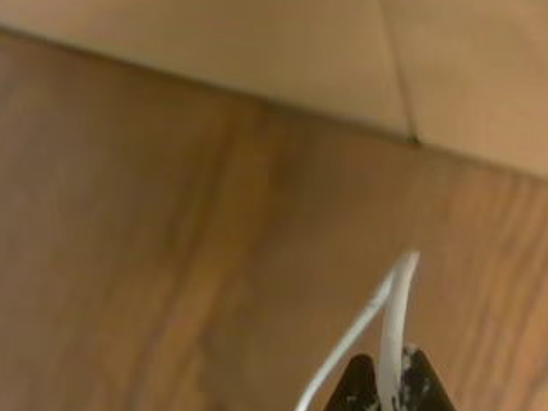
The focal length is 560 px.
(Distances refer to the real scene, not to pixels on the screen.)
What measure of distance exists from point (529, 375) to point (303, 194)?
161 millimetres

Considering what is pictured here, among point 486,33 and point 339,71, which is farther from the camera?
point 339,71

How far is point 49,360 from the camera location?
1.177 ft

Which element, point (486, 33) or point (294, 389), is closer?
point (486, 33)

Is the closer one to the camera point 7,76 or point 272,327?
point 272,327

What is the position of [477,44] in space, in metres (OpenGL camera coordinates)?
(0.079, 0.063, -0.206)

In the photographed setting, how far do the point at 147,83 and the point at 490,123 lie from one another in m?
0.235

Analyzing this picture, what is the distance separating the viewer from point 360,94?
297 mm

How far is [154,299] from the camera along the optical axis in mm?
348

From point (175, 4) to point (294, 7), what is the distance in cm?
8.0

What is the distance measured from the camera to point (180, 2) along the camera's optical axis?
0.956 feet

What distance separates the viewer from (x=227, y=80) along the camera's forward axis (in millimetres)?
363

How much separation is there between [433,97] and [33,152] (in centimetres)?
27.7

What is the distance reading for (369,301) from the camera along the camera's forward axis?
1.003 feet

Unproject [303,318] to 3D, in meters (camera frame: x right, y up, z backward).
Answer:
(0.018, -0.063, -0.315)

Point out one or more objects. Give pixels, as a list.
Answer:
- white cable (388, 318)

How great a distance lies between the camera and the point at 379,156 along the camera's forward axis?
32.9 cm

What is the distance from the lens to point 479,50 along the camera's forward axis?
0.691 ft
